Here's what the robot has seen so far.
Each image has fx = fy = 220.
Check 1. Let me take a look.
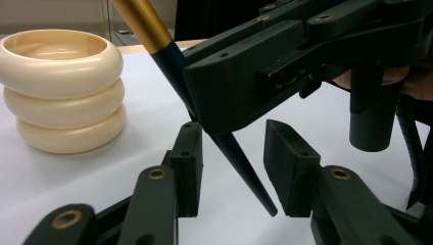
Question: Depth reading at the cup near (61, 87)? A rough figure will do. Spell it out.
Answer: seven inches

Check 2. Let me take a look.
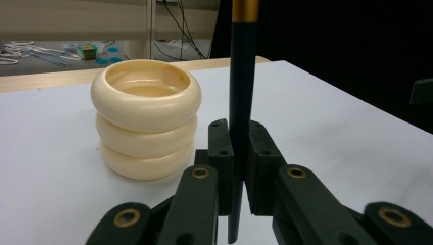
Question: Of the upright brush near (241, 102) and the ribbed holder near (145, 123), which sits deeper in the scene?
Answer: the ribbed holder

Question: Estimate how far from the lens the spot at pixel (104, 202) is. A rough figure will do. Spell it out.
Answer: eight inches

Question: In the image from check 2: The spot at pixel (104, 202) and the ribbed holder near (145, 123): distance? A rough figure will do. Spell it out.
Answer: four inches

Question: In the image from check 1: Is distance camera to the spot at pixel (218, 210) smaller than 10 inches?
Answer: yes

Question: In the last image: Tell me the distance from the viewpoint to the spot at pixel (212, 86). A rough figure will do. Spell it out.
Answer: eighteen inches

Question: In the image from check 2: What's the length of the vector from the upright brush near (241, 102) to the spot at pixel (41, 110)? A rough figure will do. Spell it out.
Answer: thirteen inches

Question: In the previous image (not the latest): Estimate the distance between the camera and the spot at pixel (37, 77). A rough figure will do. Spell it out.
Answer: seven inches

